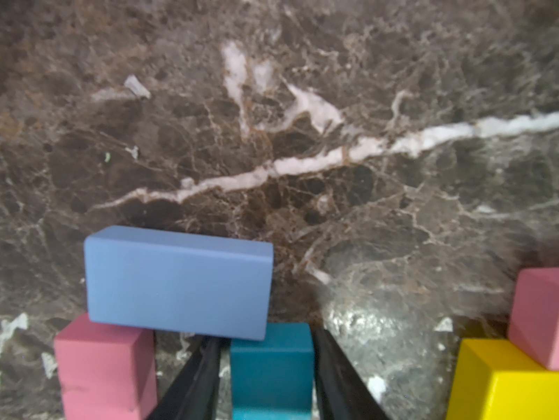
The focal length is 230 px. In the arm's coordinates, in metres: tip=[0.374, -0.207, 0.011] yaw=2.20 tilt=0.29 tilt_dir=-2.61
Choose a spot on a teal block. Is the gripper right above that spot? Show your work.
Teal block: pixel (270, 367)
Where the gripper would land: (266, 342)
Offset right in the picture ≈ 0.001 m
Offset up in the picture ≈ 0.001 m
Picture right, in the arm's axes = (cos(yaw), sin(yaw)) = (cos(2.20), sin(2.20)) = (-0.589, 0.808)
Picture up, in the arm's axes = (-sin(yaw), cos(yaw)) = (-0.808, -0.589)
Move = offset right × picture right + offset up × picture up = 0.001 × (-0.589, 0.808) + 0.001 × (-0.808, -0.589) = (-0.001, 0.000) m
New position = tip + move = (0.374, -0.207) + (-0.001, 0.000) = (0.373, -0.207) m
Distance to move = √((-0.001)² + 0.000²) = 0.001 m
Lined up (within 0.02 m)? 0.001 < 0.02, so yes
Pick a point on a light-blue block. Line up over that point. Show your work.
Light-blue block: pixel (178, 282)
Where the gripper would land: (266, 342)
Offset right in the picture ≈ -0.029 m
Offset up in the picture ≈ 0.032 m
Picture right, in the arm's axes = (cos(yaw), sin(yaw)) = (cos(2.20), sin(2.20)) = (-0.589, 0.808)
Picture up, in the arm's axes = (-sin(yaw), cos(yaw)) = (-0.808, -0.589)
Move = offset right × picture right + offset up × picture up = -0.029 × (-0.589, 0.808) + 0.032 × (-0.808, -0.589) = (-0.009, -0.042) m
New position = tip + move = (0.374, -0.207) + (-0.009, -0.042) = (0.365, -0.249) m
Distance to move = √((-0.009)² + (-0.042)²) = 0.043 m
Lined up to begin with (within 0.02 m)? 0.043 ≥ 0.02, so no
